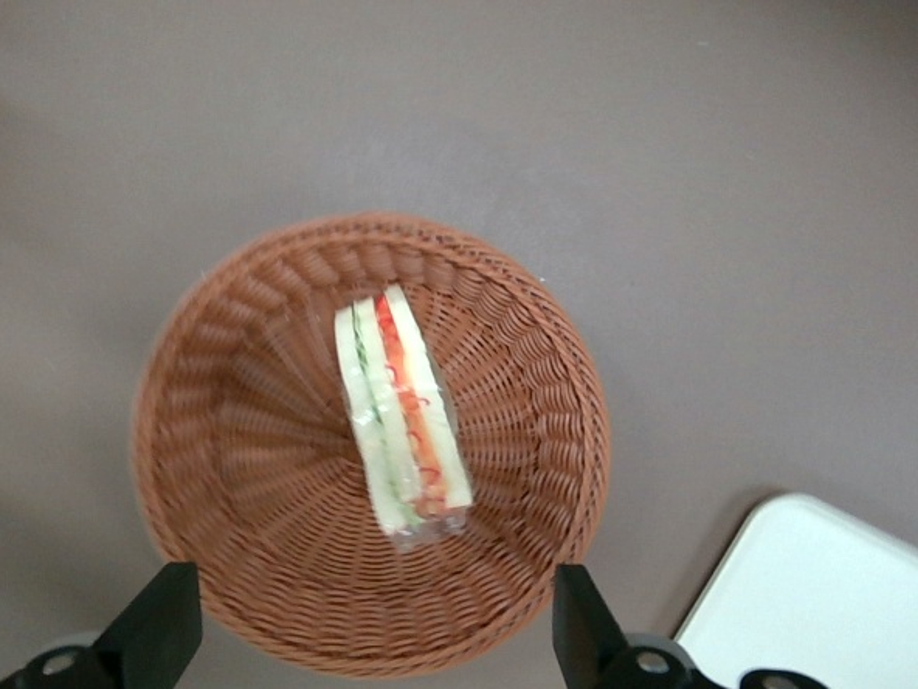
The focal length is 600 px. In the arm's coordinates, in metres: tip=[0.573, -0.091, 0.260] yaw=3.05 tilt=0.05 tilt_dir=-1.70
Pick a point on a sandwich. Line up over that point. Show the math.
Sandwich: at (399, 413)
Going straight down, the gripper lands at: (399, 453)
Gap right in the image ≈ -0.001 m
Gap up in the image ≈ 0.018 m
Image right, in the arm's axes = (cos(yaw), sin(yaw)) = (cos(3.05), sin(3.05)) = (-0.996, 0.091)
Image up, in the arm's axes = (-sin(yaw), cos(yaw)) = (-0.091, -0.996)
Move = gap right × image right + gap up × image up = -0.001 × (-0.996, 0.091) + 0.018 × (-0.091, -0.996) = (-0.001, -0.018) m
Target = tip + move = (0.573, -0.091) + (-0.001, -0.018) = (0.572, -0.109) m
Length of the move = √((-0.001)² + (-0.018)²) = 0.018 m
Already lined up (within 0.02 m)? 0.018 < 0.02, so yes
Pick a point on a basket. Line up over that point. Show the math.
Basket: at (236, 466)
Going straight down, the gripper lands at: (399, 453)
Gap right in the image ≈ -0.116 m
Gap up in the image ≈ -0.033 m
Image right, in the arm's axes = (cos(yaw), sin(yaw)) = (cos(3.05), sin(3.05)) = (-0.996, 0.091)
Image up, in the arm's axes = (-sin(yaw), cos(yaw)) = (-0.091, -0.996)
Move = gap right × image right + gap up × image up = -0.116 × (-0.996, 0.091) + (-0.033) × (-0.091, -0.996) = (0.119, 0.022) m
Target = tip + move = (0.573, -0.091) + (0.119, 0.022) = (0.692, -0.069) m
Length of the move = √(0.119² + 0.022²) = 0.121 m
Already lined up (within 0.02 m)? 0.121 ≥ 0.02, so no
